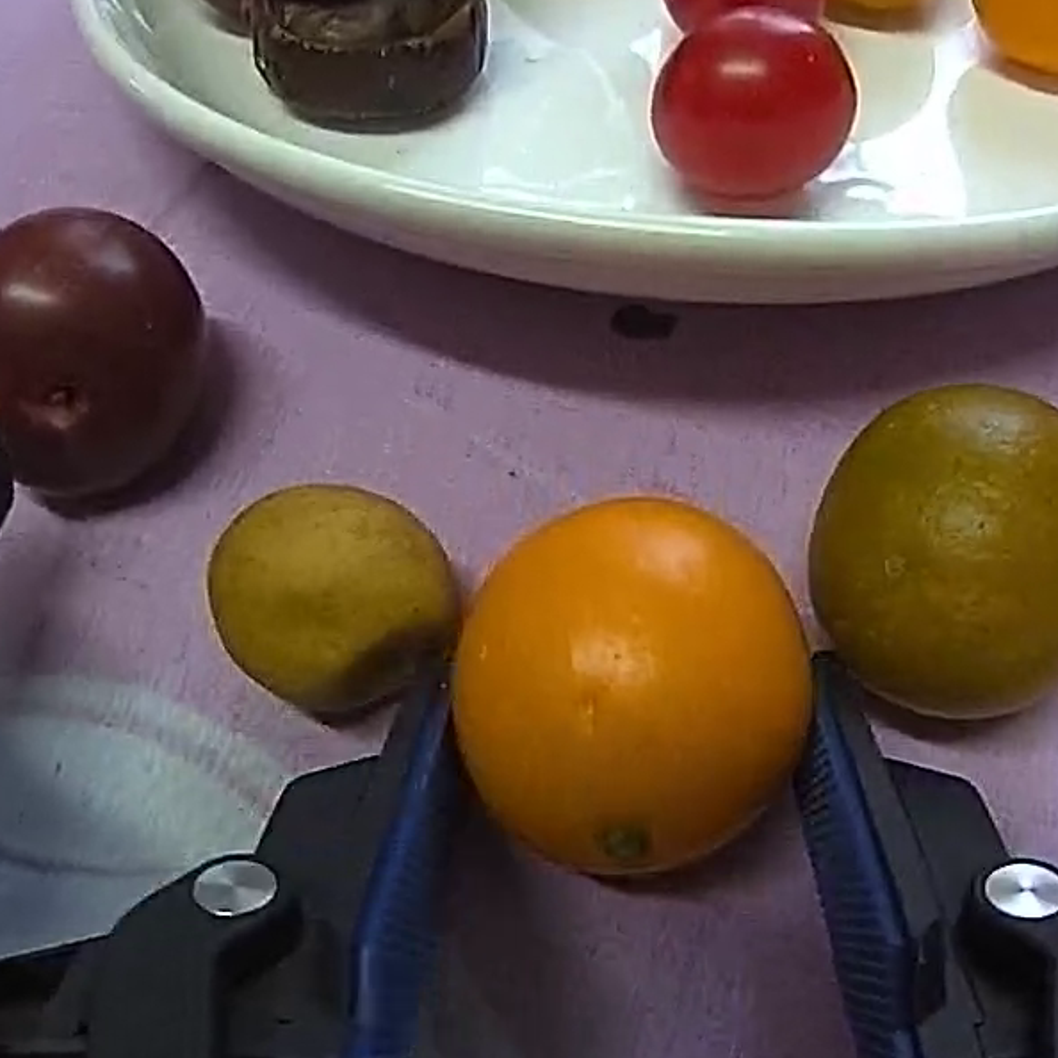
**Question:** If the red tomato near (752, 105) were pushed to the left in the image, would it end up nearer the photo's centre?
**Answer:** Yes.

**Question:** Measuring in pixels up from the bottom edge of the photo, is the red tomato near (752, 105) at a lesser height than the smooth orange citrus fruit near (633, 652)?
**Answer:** No.

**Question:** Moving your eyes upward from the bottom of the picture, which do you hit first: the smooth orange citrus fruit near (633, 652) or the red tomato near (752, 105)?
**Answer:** The smooth orange citrus fruit.

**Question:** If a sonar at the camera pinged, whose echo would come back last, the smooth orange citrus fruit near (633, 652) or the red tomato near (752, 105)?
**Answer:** The red tomato.

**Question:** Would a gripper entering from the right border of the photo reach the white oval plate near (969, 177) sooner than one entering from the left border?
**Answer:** Yes.

